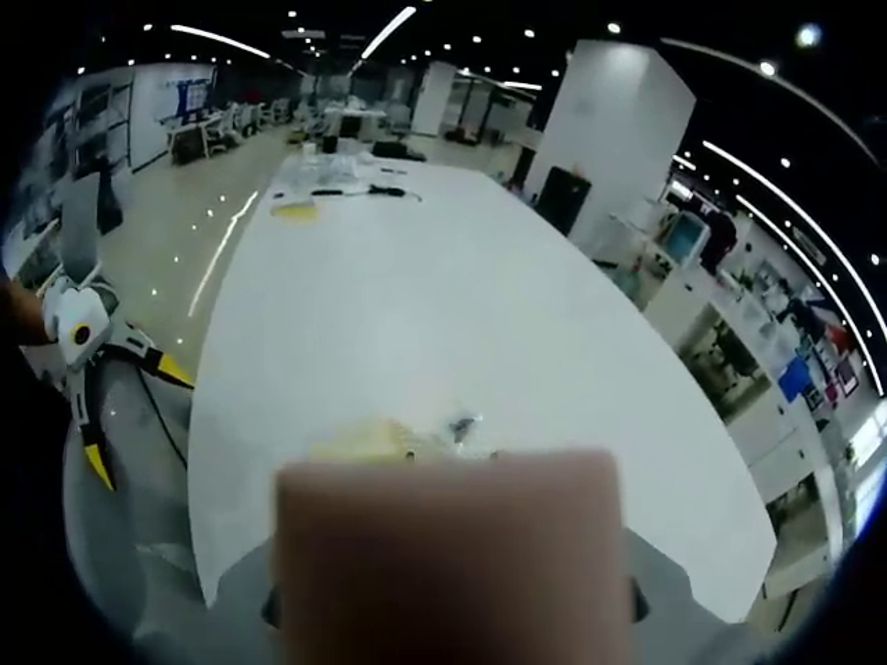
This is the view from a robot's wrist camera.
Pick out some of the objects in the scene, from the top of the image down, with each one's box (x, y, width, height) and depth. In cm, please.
1. office chair: [272, 98, 18, 27]; 454.3 cm
2. office chair: [292, 100, 21, 30]; 450.7 cm
3. office chair: [256, 103, 17, 27]; 446.4 cm
4. office chair: [388, 104, 24, 33]; 495.7 cm
5. office chair: [236, 104, 19, 33]; 408.2 cm
6. white desk: [324, 107, 63, 36]; 416.8 cm
7. white desk: [188, 161, 587, 460]; 60.4 cm
8. white cabinet: [644, 270, 63, 79]; 169.8 cm

